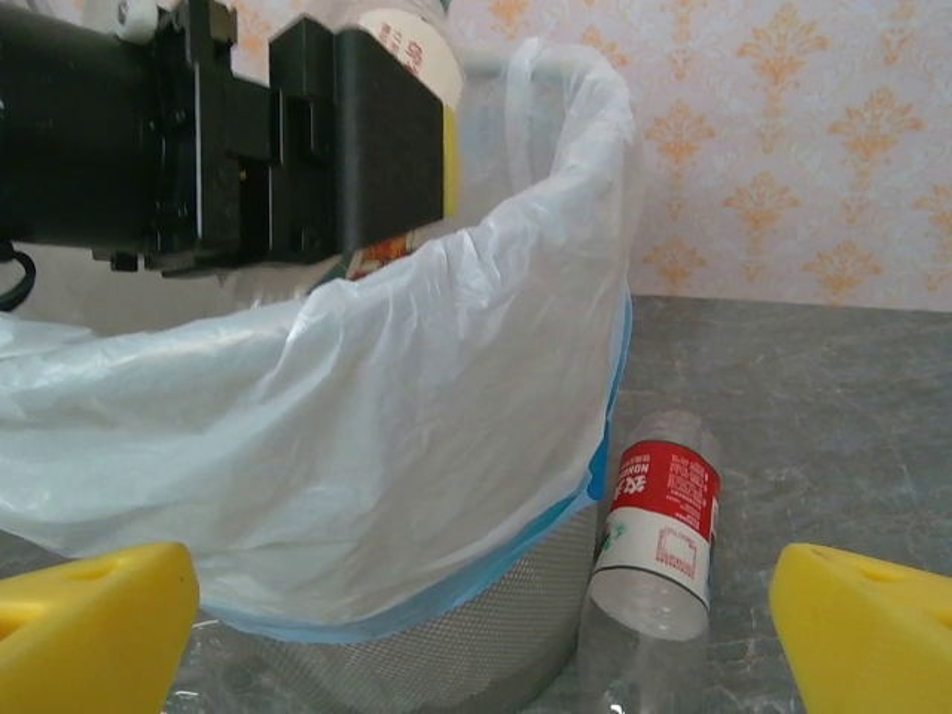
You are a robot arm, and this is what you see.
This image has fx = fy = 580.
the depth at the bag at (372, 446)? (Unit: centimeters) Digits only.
13.6

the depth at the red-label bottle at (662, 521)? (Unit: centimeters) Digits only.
31.4

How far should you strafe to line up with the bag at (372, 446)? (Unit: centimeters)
left: 2.6

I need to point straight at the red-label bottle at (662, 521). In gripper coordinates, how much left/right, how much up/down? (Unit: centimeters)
right: 9.7, then down: 14.8

